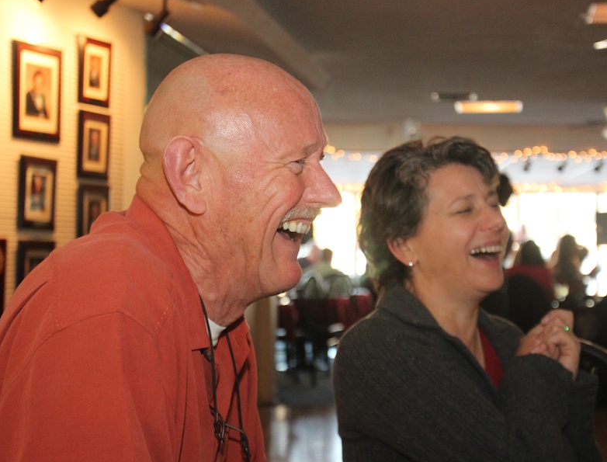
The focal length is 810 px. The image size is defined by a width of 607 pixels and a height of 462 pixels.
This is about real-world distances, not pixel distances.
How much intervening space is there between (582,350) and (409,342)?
503 mm

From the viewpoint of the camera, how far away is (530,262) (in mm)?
6797

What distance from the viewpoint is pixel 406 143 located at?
227cm

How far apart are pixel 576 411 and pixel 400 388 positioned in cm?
47

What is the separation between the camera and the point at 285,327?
9.68 meters

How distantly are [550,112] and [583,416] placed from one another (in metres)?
9.74

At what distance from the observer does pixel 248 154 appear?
1199 millimetres

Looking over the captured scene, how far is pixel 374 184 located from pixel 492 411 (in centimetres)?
74

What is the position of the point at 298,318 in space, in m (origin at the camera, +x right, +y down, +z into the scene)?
(-0.06, 1.05, 9.74)

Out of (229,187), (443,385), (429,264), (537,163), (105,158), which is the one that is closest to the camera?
(229,187)

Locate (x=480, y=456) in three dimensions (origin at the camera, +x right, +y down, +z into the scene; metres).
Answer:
(0.37, 0.47, 1.69)

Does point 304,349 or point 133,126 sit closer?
point 133,126

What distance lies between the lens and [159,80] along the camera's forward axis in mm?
5158

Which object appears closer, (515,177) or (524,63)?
(524,63)

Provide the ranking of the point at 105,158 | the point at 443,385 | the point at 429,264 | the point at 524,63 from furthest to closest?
the point at 524,63
the point at 105,158
the point at 429,264
the point at 443,385

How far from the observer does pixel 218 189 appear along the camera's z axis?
47.7 inches

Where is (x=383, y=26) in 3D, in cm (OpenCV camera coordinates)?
(66, -170, 675)

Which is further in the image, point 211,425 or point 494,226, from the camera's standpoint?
point 494,226

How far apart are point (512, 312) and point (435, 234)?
4224 mm

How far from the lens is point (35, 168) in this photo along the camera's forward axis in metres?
4.14

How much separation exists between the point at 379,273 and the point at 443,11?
452 cm

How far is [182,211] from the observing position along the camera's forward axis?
4.05ft

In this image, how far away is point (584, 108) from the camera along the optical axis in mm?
10659
